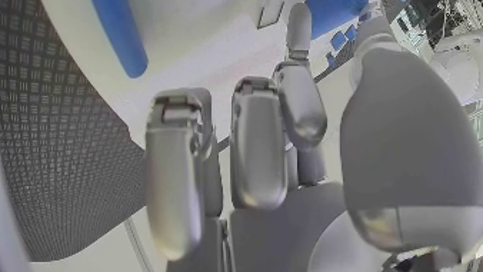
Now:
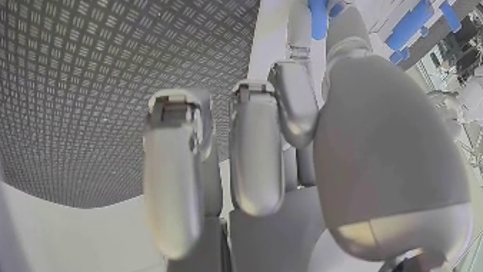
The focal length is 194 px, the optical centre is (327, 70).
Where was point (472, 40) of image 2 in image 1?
[440, 3]
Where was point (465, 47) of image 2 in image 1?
[433, 11]
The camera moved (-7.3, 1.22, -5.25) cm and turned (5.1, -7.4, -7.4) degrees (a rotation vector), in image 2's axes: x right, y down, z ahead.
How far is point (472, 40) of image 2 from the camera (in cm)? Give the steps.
Match in image 1: (440, 3)
Lens distortion: too large to triangulate
Depth ≈ 146.6 cm
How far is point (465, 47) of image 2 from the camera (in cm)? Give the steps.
Match in image 1: (433, 11)
Lens distortion: too large to triangulate
Depth ≈ 152.1 cm
